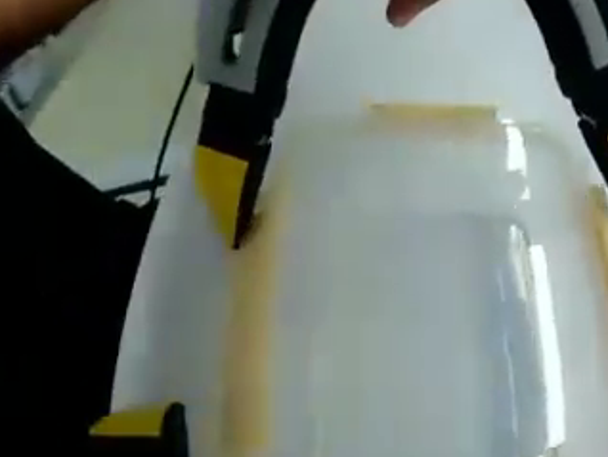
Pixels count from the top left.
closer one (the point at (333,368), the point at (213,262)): The point at (333,368)
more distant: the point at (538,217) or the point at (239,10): The point at (538,217)
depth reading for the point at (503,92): 28 cm
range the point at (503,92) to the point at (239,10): 26 cm
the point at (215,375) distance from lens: 22 cm
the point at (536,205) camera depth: 23 cm
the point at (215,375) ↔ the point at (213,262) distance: 7 cm
